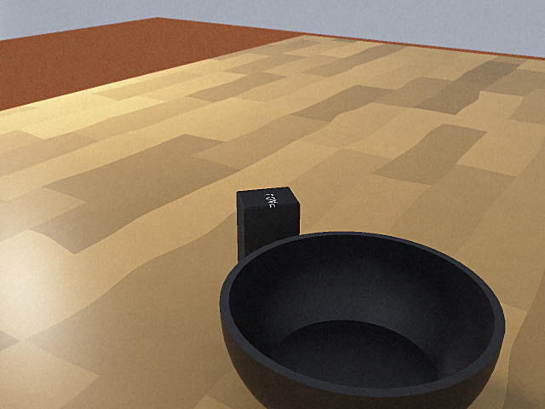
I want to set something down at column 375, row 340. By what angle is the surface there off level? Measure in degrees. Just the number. 0
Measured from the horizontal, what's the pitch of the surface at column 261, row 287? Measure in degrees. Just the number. 75
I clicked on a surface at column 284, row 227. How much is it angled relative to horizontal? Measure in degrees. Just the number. 90
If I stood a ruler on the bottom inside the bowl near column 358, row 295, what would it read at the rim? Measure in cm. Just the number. 3.8
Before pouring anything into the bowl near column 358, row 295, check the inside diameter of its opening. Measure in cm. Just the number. 10.1
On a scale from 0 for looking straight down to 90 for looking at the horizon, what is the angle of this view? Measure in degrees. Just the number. 65
